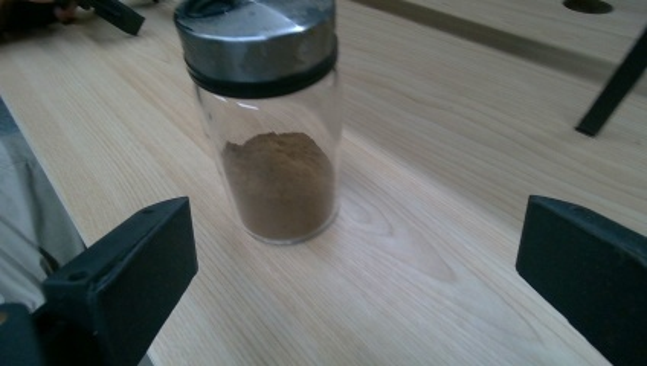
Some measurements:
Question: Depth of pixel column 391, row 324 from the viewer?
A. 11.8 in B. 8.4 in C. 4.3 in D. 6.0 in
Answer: D

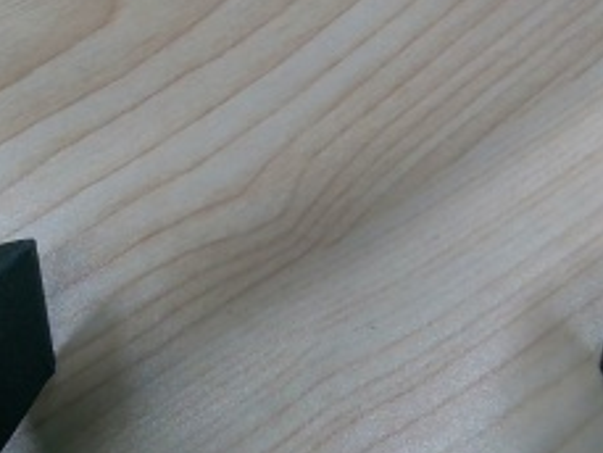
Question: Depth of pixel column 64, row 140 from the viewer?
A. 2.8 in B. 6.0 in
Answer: B

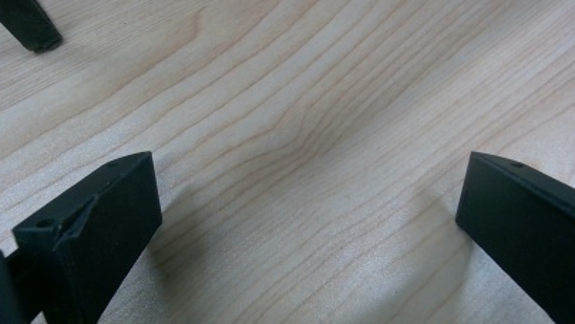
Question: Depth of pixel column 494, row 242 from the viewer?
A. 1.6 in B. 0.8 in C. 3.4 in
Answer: C

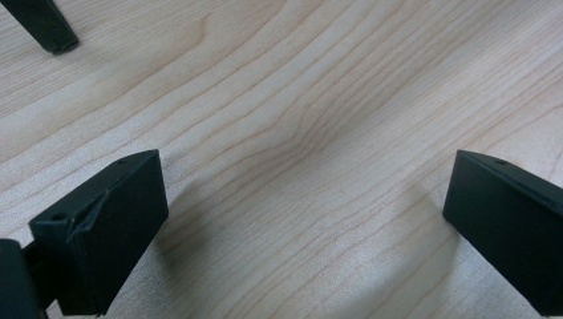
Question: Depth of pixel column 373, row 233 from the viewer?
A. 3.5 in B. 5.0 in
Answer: B

